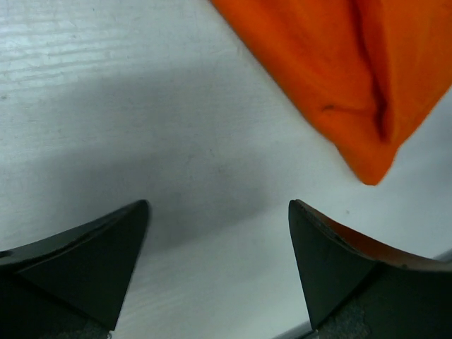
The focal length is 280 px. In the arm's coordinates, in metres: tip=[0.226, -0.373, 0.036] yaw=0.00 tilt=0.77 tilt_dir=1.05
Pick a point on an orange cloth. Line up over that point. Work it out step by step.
Orange cloth: at (363, 65)
Where the gripper would land: (203, 195)
Error right in the picture ~ 0.107 m
Error up in the picture ~ 0.078 m
Picture right, in the arm's axes = (cos(yaw), sin(yaw)) = (cos(0.00), sin(0.00)) = (1.000, 0.000)
Picture up, in the arm's axes = (-sin(yaw), cos(yaw)) = (0.000, 1.000)
Move = error right * picture right + error up * picture up = 0.107 * (1.000, 0.000) + 0.078 * (0.000, 1.000) = (0.107, 0.078) m
Target = tip + move = (0.226, -0.373) + (0.107, 0.078) = (0.333, -0.295) m
Distance to move = sqrt(0.107**2 + 0.078**2) = 0.132 m
Lined up before the move (within 0.02 m)? 0.132 >= 0.02, so no
